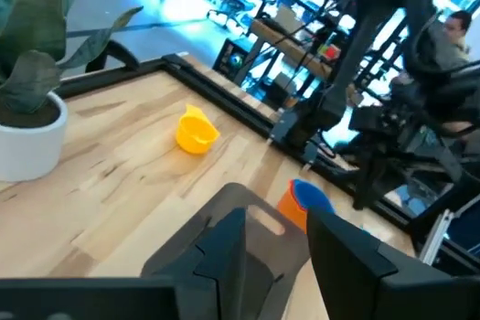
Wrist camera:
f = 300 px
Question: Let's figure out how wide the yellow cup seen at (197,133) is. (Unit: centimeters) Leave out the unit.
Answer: 6.9

